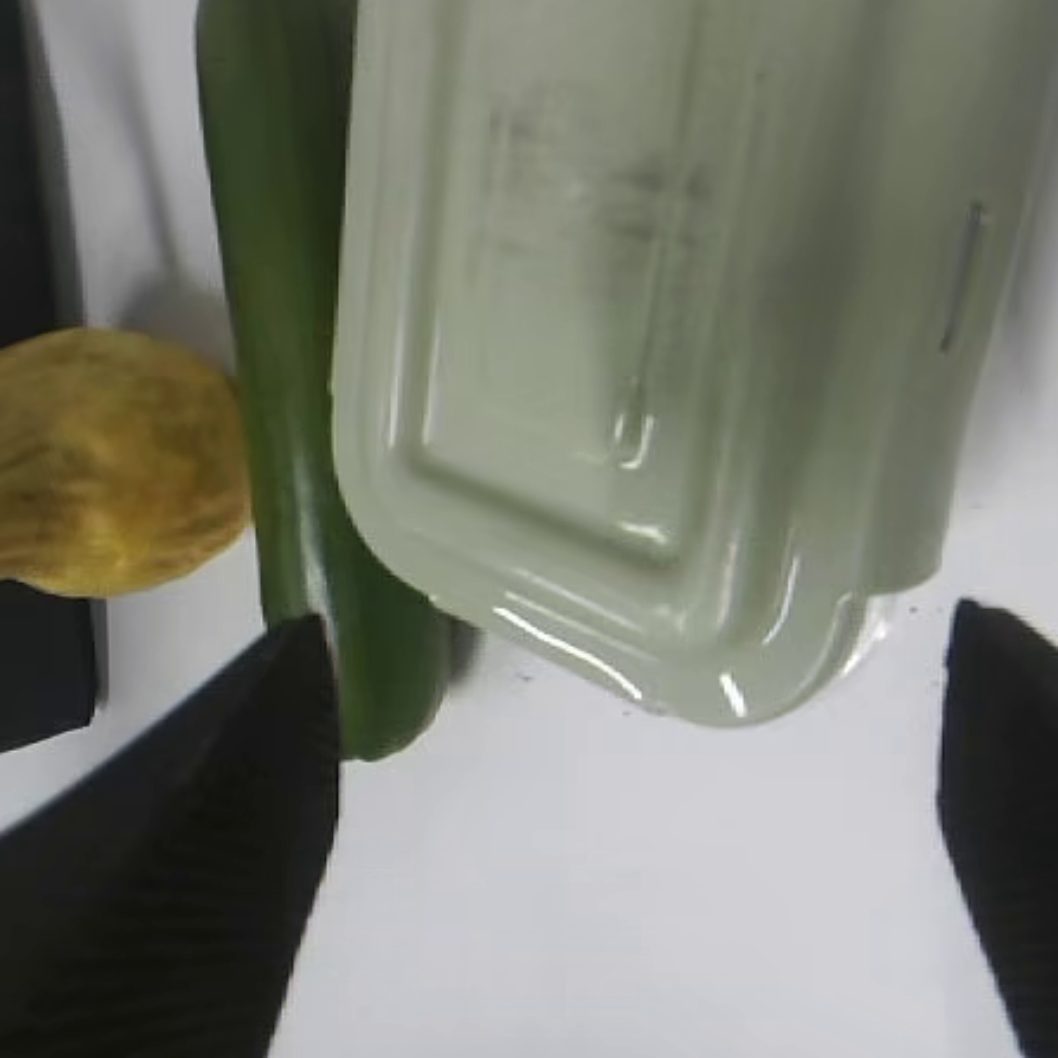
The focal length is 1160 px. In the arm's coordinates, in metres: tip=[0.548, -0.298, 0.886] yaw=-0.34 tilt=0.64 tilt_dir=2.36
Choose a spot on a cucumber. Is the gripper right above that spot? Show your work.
Cucumber: at (287, 299)
Going straight down, the gripper lands at: (794, 597)
Error right in the image ~ -0.123 m
Error up in the image ~ 0.035 m
Image right, in the arm's axes = (cos(yaw), sin(yaw)) = (cos(-0.34), sin(-0.34)) = (0.943, -0.333)
Image up, in the arm's axes = (-sin(yaw), cos(yaw)) = (0.333, 0.943)
Move = error right * image right + error up * image up = -0.123 * (0.943, -0.333) + 0.035 * (0.333, 0.943) = (-0.104, 0.074) m
Goal = tip + move = (0.548, -0.298) + (-0.104, 0.074) = (0.444, -0.224) m
Length of the move = sqrt((-0.104)**2 + 0.074**2) = 0.128 m
Lined up (within 0.02 m)? 0.128 >= 0.02, so no
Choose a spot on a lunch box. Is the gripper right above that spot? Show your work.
Lunch box: at (666, 280)
Going straight down, the gripper lands at: (794, 597)
Error right in the image ~ -0.019 m
Error up in the image ~ 0.041 m
Image right, in the arm's axes = (cos(yaw), sin(yaw)) = (cos(-0.34), sin(-0.34)) = (0.943, -0.333)
Image up, in the arm's axes = (-sin(yaw), cos(yaw)) = (0.333, 0.943)
Move = error right * image right + error up * image up = -0.019 * (0.943, -0.333) + 0.041 * (0.333, 0.943) = (-0.004, 0.045) m
Goal = tip + move = (0.548, -0.298) + (-0.004, 0.045) = (0.544, -0.253) m
Length of the move = sqrt((-0.004)**2 + 0.045**2) = 0.045 m
Lined up (within 0.02 m)? 0.045 >= 0.02, so no
